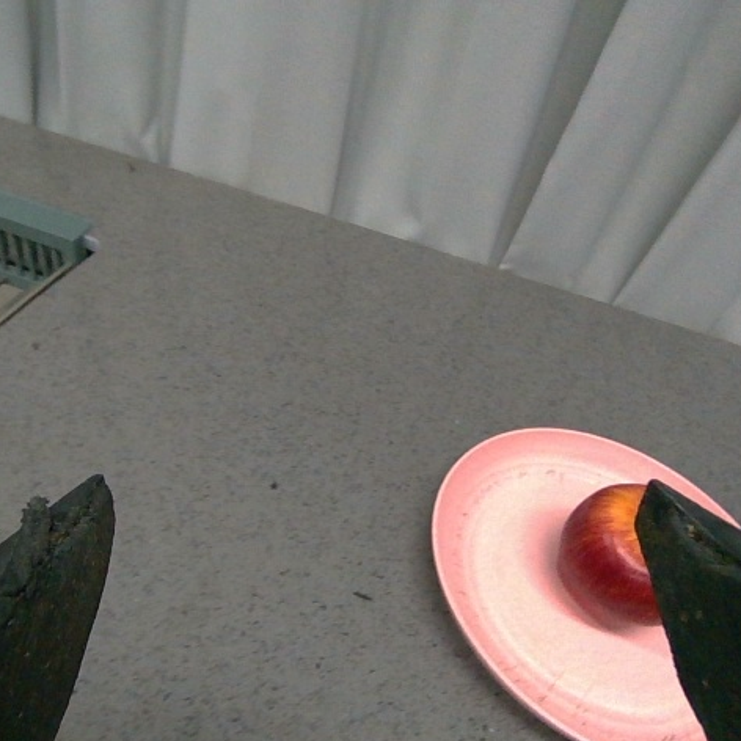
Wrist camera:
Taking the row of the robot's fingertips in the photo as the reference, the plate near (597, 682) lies below it.
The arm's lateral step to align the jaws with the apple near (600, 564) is 0.151 m right.
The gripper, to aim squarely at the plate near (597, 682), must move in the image down.
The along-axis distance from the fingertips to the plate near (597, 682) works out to 0.142 m.
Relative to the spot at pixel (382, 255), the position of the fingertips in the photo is lower.
